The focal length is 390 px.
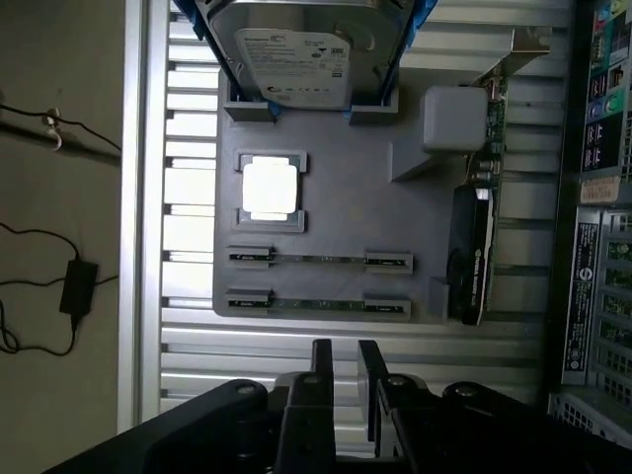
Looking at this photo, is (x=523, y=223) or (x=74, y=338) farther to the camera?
(x=74, y=338)

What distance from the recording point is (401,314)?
296mm

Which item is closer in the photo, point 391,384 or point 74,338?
point 391,384

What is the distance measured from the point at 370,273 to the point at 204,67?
0.720 ft

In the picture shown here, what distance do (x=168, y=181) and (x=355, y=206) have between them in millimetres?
159

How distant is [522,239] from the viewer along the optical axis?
1.060ft

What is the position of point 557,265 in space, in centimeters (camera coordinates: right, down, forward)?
(19.1, 1.9, 30.4)

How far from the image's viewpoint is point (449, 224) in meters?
0.31

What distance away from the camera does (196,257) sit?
0.33 metres

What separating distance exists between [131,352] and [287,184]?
0.20 m

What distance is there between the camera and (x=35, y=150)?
1.19 metres

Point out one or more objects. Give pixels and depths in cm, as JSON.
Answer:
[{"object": "metal bracket", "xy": [517, 53], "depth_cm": 19.5}, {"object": "square processor chip", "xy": [270, 189], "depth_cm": 30.2}, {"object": "grey holder", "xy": [327, 178], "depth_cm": 31.4}]

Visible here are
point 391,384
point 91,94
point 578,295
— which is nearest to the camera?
point 391,384

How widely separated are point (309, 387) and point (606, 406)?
28.5 cm

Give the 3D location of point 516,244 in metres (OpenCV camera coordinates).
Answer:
(0.169, 0.002, 0.323)

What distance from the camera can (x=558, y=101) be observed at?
31.6cm

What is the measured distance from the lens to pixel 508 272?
325 millimetres

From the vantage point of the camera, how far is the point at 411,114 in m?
0.31
